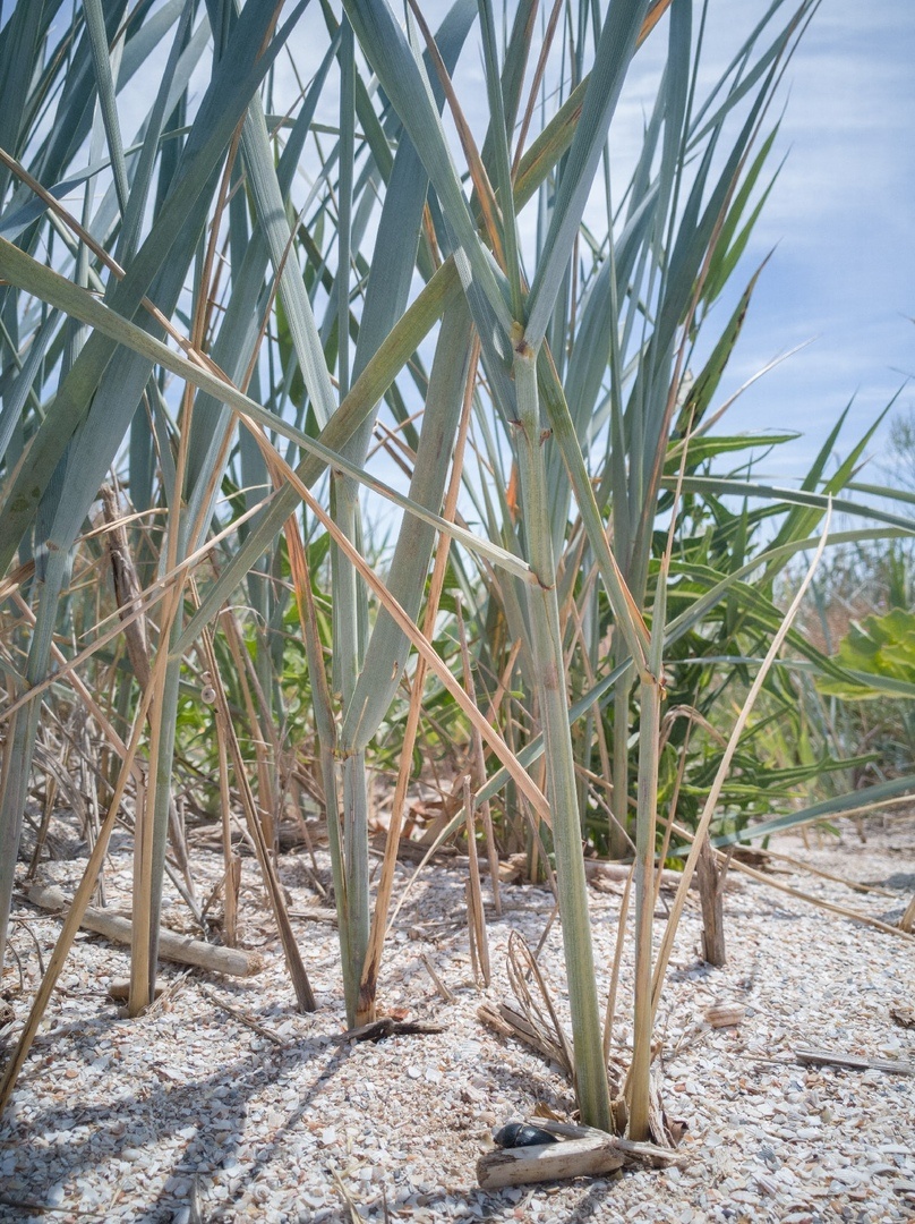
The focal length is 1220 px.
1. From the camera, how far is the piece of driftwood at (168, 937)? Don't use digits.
sixty-one centimetres
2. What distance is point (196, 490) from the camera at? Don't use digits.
fifty-two centimetres
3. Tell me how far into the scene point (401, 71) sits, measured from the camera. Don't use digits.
forty-one centimetres
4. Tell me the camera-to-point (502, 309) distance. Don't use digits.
forty-two centimetres
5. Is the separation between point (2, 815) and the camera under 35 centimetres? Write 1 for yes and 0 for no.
0
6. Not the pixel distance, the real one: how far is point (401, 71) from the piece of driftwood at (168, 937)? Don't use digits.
forty-two centimetres
